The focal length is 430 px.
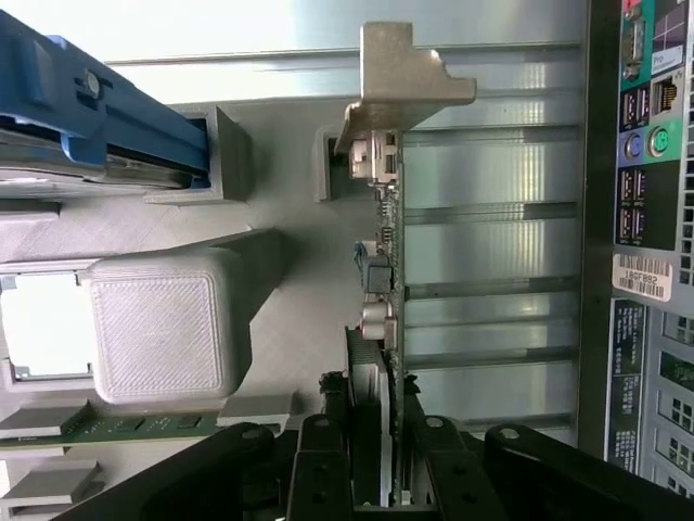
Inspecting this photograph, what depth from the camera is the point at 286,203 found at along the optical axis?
0.708ft

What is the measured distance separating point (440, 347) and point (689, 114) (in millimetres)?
149

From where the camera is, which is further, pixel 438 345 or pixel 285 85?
pixel 438 345

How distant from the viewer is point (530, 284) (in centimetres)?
22.9

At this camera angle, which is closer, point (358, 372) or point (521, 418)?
point (358, 372)

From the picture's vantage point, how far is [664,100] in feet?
0.573

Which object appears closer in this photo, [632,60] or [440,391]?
[632,60]

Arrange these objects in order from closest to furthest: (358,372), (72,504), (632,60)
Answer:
(358,372) < (632,60) < (72,504)

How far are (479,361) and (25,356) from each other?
0.232 metres

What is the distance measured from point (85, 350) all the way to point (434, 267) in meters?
0.180

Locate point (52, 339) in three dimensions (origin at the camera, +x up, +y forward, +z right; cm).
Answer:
(-3.6, 20.5, -14.2)

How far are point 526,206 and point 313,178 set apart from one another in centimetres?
11.1

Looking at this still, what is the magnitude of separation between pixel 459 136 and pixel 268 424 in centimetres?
17.3

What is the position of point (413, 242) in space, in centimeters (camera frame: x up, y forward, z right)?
(1.2, 22.5, 3.6)

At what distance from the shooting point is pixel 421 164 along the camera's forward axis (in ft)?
0.720

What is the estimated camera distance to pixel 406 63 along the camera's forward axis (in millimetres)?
91

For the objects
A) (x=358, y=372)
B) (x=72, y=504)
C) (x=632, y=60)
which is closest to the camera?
(x=358, y=372)

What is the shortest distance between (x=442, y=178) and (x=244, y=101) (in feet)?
0.354

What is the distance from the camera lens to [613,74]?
0.649 feet

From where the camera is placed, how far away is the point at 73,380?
0.211m

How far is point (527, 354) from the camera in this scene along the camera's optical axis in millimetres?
234

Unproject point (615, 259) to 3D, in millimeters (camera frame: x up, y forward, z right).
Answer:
(3, 210, 133)

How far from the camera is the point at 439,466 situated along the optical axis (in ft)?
0.283
